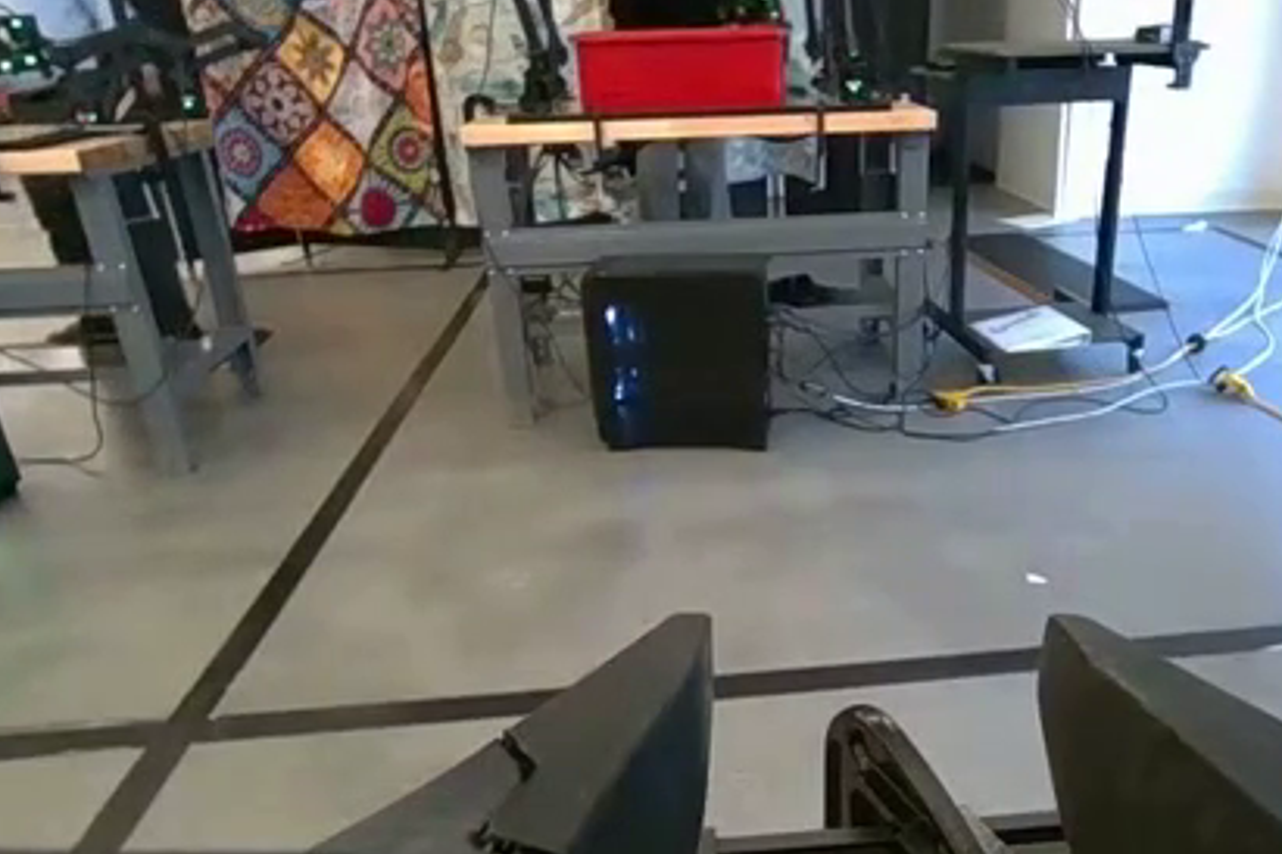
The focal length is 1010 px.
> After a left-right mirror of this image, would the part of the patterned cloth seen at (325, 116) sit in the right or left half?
right
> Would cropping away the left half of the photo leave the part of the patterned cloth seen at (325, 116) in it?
no
